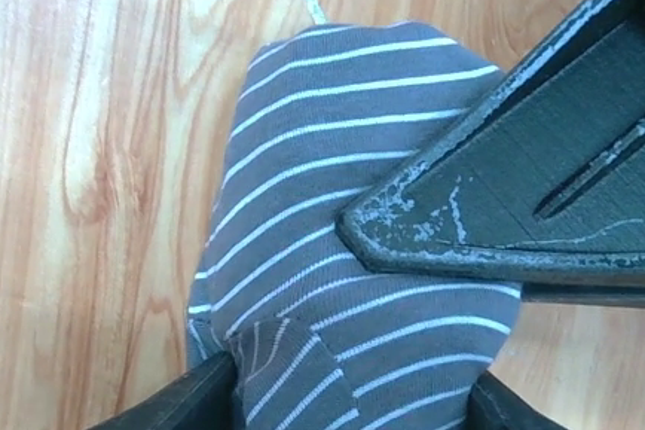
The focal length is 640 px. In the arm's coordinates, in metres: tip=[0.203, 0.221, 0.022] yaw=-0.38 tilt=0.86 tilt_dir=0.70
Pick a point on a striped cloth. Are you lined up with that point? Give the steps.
Striped cloth: pixel (361, 347)
Where the gripper would land if lowered vertically: (345, 372)
Offset right in the image: about -0.011 m (as if seen from straight overhead; perspective puts the point's pixel right of the landing spot)
Offset up in the image: about 0.014 m
Image right, in the arm's axes = (cos(yaw), sin(yaw)) = (cos(-0.38), sin(-0.38)) = (0.929, -0.371)
Image up, in the arm's axes = (-sin(yaw), cos(yaw)) = (0.371, 0.929)
Move = offset right * image right + offset up * image up = -0.011 * (0.929, -0.371) + 0.014 * (0.371, 0.929) = (-0.005, 0.017) m
New position = tip + move = (0.203, 0.221) + (-0.005, 0.017) = (0.198, 0.238) m
Distance to move = sqrt((-0.005)^2 + 0.017^2) = 0.018 m
Lined up (within 0.02 m)? 0.018 < 0.02, so yes
